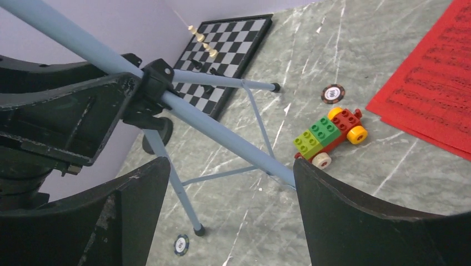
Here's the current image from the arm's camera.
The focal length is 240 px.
**Question:** Dragging a cursor across the photo from the left edge to the right edge, which would it pass first, the block toy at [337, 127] or the black clamp?
A. the block toy
B. the black clamp
**Answer:** B.

**Question:** To switch this shot from landscape to portrait, suppose you rotate it a quarter turn to the left, counterclockwise. Would the dark round chip at [332, 93] then sit above or below the black clamp?
A. above
B. below
**Answer:** A.

**Question:** To slide the block toy away from the centre of the photo, which side of it should you push on, right or left?
A. right
B. left
**Answer:** B.

**Question:** Is there more horizontal room between the dark round chip at [332, 93] and the right edge of the photo than between it and the left edge?
A. yes
B. no
**Answer:** B.

